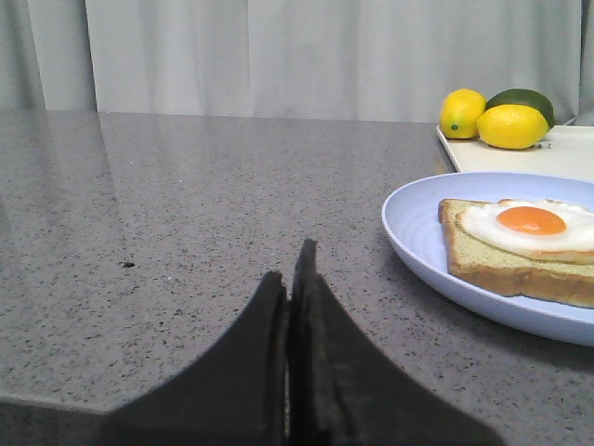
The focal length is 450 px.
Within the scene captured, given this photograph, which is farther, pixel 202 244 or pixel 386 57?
pixel 386 57

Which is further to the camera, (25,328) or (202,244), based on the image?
(202,244)

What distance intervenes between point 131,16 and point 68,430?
723mm

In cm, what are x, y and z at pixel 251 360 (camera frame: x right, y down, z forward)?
(-0.8, 2.6, 7.6)

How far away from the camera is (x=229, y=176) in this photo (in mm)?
505

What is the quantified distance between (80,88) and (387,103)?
546 mm

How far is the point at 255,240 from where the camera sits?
35.9cm

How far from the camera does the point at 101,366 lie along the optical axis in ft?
0.753

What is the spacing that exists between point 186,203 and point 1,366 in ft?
0.730

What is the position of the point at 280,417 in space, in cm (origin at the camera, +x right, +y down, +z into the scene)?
(-0.3, 3.6, 7.6)

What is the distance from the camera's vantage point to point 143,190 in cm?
46.5

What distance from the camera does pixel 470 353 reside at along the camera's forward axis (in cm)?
23.7

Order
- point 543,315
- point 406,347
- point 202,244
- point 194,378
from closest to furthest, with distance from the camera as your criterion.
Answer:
point 194,378 < point 543,315 < point 406,347 < point 202,244

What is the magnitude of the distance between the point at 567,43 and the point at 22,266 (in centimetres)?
74.5

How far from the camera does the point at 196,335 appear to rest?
251 millimetres

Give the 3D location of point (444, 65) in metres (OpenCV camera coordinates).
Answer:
(0.232, -0.217, 0.726)

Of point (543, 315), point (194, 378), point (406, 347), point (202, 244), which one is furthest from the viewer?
point (202, 244)

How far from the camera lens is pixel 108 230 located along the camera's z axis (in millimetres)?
377

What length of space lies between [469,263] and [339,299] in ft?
0.267

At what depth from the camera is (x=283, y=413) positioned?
0.265 ft

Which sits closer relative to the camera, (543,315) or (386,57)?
(543,315)

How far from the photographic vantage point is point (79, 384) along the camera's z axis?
21.8 centimetres

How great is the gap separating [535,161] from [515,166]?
0.038 meters
